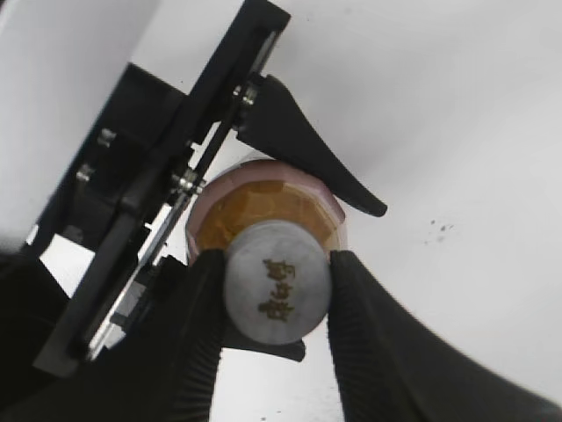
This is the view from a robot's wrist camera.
How far does the cap @ <277, 295> lie from the point of view of this shot in m? Roughly is fine.
0.10
If you measured from the camera, would the spot at pixel <81, 211> or the spot at pixel <319, 274> be closer?
spot at pixel <319, 274>
Which lies at a shorter distance from the camera: the spot at pixel <81, 86> or the spot at pixel <405, 229>?
spot at pixel <81, 86>
From where this photo was taken, how far away is the spot at pixel <549, 311> in m? Roughly is fine.
0.34
Depth estimate for the spot at pixel <325, 75>, please. I need it in m. Roughly is fine.
0.31
